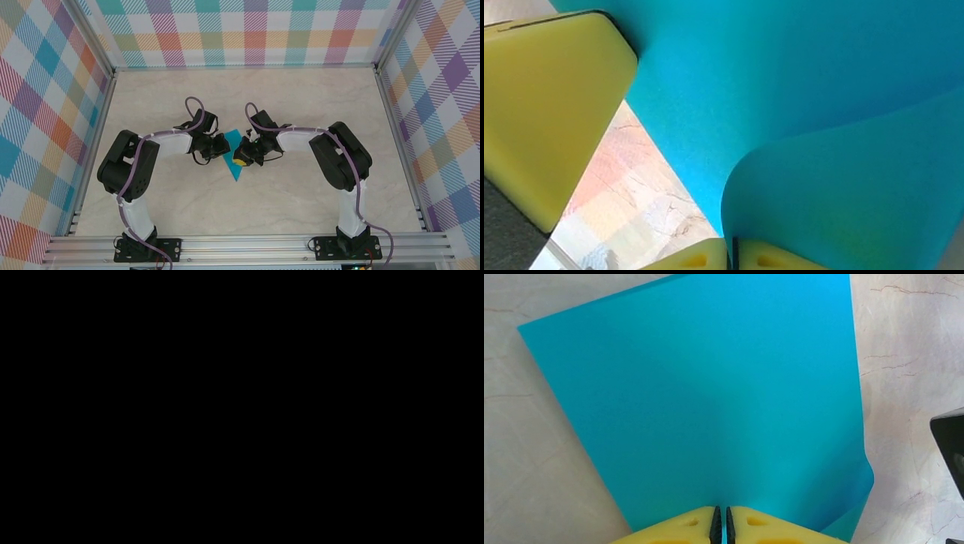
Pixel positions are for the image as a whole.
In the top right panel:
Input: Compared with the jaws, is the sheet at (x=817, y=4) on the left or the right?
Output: right
